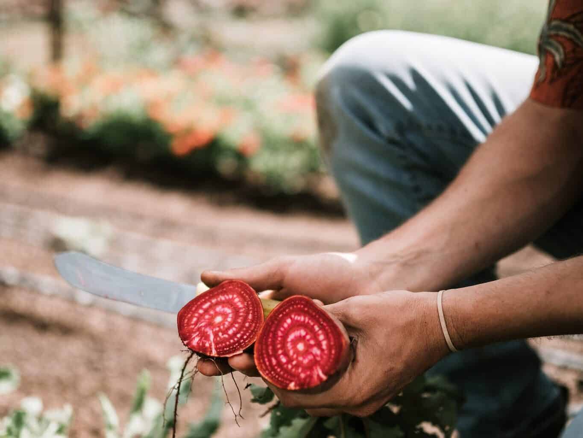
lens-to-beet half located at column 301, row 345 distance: 80.7 centimeters
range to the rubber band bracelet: 78.6 centimeters
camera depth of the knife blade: 89.2 centimeters
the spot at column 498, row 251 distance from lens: 94.9 centimeters
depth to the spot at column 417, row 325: 79.3 centimeters
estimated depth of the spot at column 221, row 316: 84.9 centimeters
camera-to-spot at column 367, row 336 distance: 81.0 centimeters
